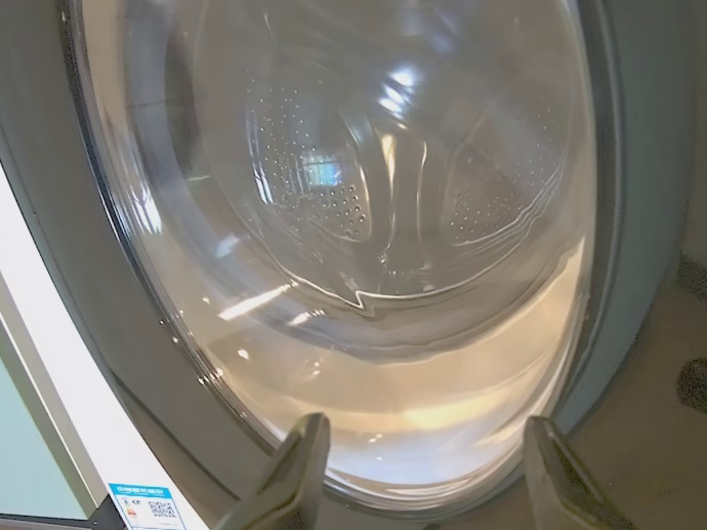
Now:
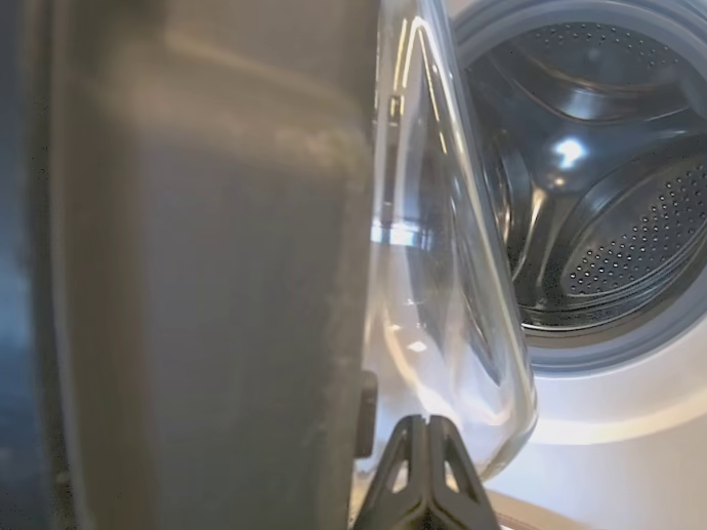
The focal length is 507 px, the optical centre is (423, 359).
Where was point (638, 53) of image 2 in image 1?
out of view
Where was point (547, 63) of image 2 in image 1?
out of view
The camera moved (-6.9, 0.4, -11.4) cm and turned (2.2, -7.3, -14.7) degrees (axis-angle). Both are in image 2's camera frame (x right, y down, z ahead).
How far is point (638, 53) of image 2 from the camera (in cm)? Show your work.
Match in image 1: out of view, so can't triangulate
Depth: about 36.0 cm
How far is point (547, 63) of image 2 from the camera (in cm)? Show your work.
Match in image 1: out of view, so can't triangulate
Depth: about 38.2 cm
